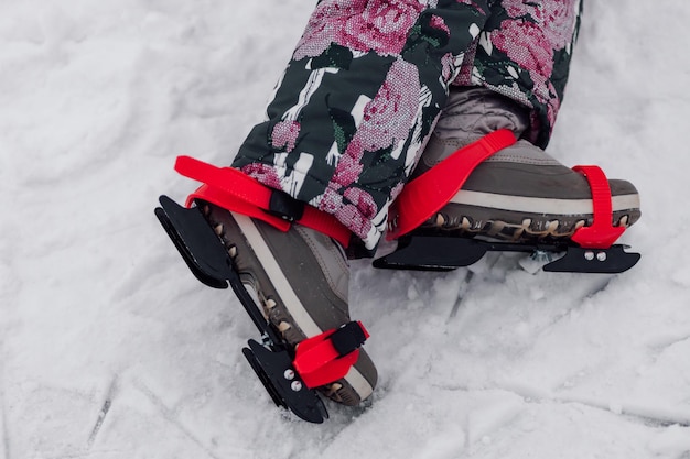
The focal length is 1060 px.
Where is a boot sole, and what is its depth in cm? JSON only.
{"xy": [526, 216], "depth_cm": 98.0}
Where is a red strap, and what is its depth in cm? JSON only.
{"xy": [250, 198], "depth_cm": 90.3}
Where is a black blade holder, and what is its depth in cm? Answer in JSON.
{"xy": [477, 248], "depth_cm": 98.0}
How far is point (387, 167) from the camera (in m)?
0.928
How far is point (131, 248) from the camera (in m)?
1.058
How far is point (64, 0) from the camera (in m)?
1.180
